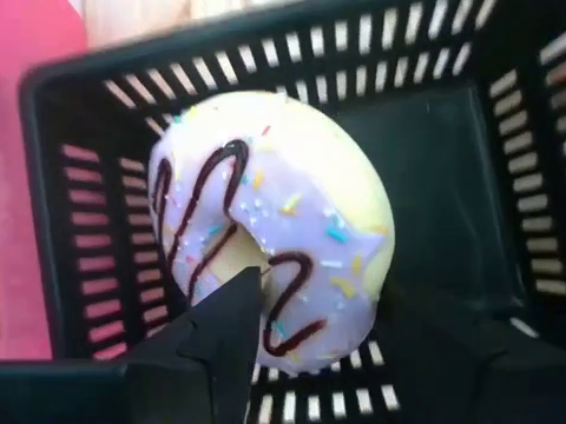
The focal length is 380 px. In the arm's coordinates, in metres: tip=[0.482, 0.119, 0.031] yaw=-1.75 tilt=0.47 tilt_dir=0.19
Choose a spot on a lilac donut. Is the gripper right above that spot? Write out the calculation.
Lilac donut: pixel (267, 218)
Going straight down, the gripper lands at: (321, 282)
Gap right in the image ≈ -0.011 m
Gap up in the image ≈ 0.017 m
Image right, in the arm's axes = (cos(yaw), sin(yaw)) = (cos(-1.75), sin(-1.75)) = (-0.178, -0.984)
Image up, in the arm's axes = (-sin(yaw), cos(yaw)) = (0.984, -0.178)
Move = gap right × image right + gap up × image up = -0.011 × (-0.178, -0.984) + 0.017 × (0.984, -0.178) = (0.019, 0.008) m
Target = tip + move = (0.482, 0.119) + (0.019, 0.008) = (0.501, 0.127) m
Distance to move = √(0.019² + 0.008²) = 0.021 m
Lined up (within 0.02 m)? 0.021 ≥ 0.02, so no
